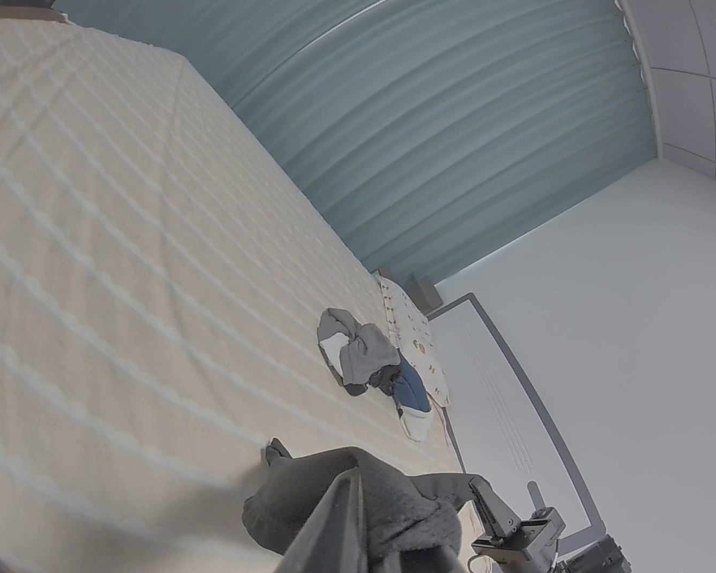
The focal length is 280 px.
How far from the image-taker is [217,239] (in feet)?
1.726

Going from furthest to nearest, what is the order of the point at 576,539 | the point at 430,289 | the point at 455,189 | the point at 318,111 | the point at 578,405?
1. the point at 430,289
2. the point at 455,189
3. the point at 318,111
4. the point at 578,405
5. the point at 576,539

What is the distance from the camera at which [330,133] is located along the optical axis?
1457 mm

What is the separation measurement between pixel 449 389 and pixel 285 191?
1197mm

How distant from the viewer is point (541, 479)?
75.9cm

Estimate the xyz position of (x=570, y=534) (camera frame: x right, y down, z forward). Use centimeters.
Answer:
(72.3, 80.0, 54.8)

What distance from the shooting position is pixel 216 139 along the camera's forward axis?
78.9 centimetres

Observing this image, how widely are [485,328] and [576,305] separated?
1.677 feet

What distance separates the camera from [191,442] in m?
0.258

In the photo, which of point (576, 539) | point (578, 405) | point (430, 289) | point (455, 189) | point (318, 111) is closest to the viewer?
point (576, 539)

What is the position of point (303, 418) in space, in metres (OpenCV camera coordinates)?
(-0.097, 0.225, 0.444)

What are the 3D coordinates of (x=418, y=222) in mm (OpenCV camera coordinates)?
(383, -417, 1783)

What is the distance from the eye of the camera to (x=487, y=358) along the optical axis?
1313 millimetres

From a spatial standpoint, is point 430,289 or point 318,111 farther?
point 430,289

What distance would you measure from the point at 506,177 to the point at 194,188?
1.764m

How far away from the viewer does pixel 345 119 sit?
1426 millimetres

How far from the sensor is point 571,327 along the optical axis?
3.767 feet

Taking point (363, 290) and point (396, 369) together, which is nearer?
point (396, 369)

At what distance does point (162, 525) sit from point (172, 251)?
378mm

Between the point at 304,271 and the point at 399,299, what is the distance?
75.6 cm

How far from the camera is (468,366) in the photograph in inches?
52.94

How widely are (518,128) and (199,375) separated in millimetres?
1973

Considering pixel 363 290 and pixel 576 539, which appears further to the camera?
pixel 363 290
